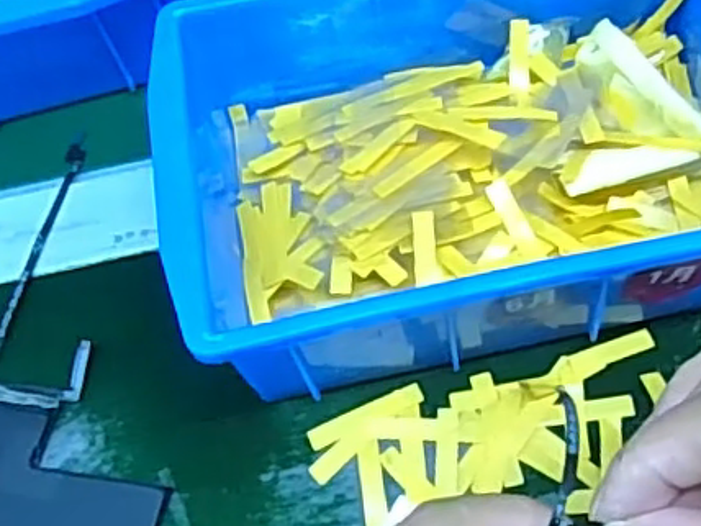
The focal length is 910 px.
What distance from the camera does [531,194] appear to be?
1.026ft

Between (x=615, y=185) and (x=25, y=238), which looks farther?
(x=25, y=238)

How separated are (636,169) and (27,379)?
0.22 meters

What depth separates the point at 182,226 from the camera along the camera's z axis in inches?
10.87

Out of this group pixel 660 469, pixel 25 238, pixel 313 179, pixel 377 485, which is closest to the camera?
pixel 660 469

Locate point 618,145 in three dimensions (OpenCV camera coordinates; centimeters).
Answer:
(9.3, -4.1, 30.9)

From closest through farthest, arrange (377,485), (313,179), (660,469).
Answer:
1. (660,469)
2. (377,485)
3. (313,179)

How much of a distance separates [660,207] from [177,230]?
0.528ft

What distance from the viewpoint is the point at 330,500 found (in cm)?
29.4

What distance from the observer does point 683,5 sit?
0.33 metres

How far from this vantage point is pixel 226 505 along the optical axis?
0.30 metres

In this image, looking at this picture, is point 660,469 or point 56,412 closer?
point 660,469

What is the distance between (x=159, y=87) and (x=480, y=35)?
0.12 m

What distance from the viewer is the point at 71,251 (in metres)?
0.36

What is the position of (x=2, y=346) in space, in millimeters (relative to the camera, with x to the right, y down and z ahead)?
(-121, 29, 335)

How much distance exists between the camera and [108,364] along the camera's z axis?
327 millimetres

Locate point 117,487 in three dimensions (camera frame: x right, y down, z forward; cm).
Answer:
(-7.4, 7.2, 30.3)

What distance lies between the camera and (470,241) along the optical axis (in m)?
0.31

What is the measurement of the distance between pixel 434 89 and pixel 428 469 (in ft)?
0.45

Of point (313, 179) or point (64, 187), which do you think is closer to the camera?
point (313, 179)

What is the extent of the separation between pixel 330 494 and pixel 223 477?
1.40 inches

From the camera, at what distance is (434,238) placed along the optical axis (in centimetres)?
30.3

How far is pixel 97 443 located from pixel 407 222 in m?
0.13
